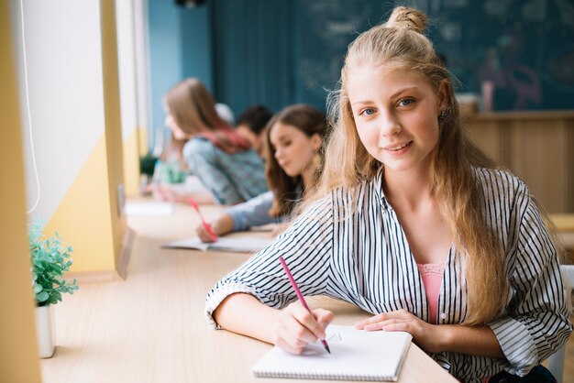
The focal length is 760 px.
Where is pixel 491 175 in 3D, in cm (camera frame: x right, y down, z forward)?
(36, -3, 136)

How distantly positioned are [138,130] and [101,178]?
242 centimetres

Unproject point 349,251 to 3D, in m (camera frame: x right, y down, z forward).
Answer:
(0.11, 0.10, 1.33)

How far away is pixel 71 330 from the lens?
1.32m

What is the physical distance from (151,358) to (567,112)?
16.7ft

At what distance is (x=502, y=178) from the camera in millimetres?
1352

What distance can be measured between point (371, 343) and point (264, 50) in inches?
218

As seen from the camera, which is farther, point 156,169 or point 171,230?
point 156,169

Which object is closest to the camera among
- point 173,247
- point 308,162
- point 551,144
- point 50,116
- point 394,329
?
point 394,329

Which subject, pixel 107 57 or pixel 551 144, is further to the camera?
pixel 551 144

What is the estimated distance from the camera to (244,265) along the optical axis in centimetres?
136

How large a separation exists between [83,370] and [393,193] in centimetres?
62

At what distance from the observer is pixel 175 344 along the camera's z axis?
1.22m

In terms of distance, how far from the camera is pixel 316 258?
1.34 m

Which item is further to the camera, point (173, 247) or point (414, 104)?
point (173, 247)

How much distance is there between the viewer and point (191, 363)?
3.68ft

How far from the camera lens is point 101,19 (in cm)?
177

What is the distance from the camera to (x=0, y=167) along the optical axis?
81cm

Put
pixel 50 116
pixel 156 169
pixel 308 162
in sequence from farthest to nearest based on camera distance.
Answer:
1. pixel 156 169
2. pixel 308 162
3. pixel 50 116

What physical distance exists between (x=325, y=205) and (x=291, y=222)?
0.29 ft

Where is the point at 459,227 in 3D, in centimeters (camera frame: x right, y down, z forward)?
(29, 6, 129)

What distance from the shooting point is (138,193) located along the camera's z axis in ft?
11.9

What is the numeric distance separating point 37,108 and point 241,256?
2.11 feet
